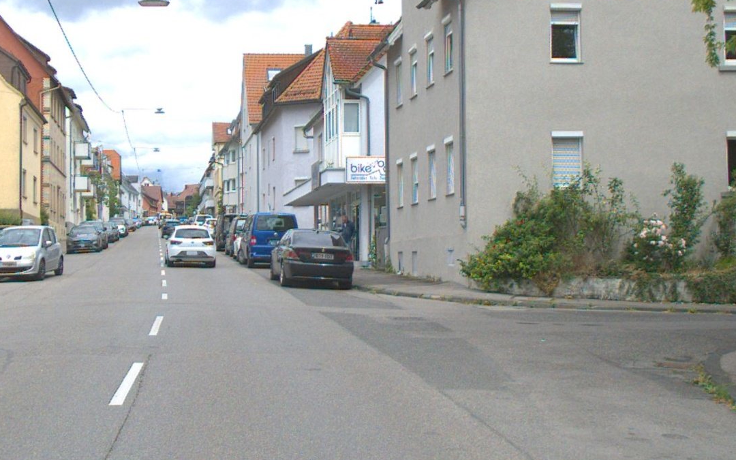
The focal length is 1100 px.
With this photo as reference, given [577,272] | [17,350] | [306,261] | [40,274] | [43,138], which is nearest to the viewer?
[17,350]

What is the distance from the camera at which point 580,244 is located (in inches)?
1033

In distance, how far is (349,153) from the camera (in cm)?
4169

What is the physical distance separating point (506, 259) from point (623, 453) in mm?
18089

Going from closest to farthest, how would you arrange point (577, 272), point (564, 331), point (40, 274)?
point (564, 331)
point (577, 272)
point (40, 274)

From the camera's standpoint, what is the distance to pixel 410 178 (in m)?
32.9

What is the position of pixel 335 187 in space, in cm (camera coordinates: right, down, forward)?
(-129, -162, 4330)

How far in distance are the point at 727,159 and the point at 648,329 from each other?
11104 millimetres

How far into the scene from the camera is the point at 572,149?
27.3 meters

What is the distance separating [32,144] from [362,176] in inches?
1163

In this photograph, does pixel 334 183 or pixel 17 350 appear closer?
pixel 17 350

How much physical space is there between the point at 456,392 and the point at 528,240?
15.8 m

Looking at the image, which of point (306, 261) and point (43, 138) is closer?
point (306, 261)

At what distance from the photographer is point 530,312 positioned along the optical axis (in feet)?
69.7

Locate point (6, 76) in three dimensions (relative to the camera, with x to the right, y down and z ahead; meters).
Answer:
(-20.21, -8.19, 60.03)

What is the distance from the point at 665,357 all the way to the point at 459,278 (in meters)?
13.3

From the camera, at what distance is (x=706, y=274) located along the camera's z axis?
86.1 ft

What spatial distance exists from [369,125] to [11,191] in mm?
24918

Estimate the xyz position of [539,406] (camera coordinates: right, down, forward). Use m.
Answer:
(1.51, 1.49, 9.92)

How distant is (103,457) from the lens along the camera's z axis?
7.19m

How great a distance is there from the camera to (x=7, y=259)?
1224 inches

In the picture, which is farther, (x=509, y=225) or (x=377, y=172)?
(x=377, y=172)

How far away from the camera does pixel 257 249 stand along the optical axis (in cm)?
3948
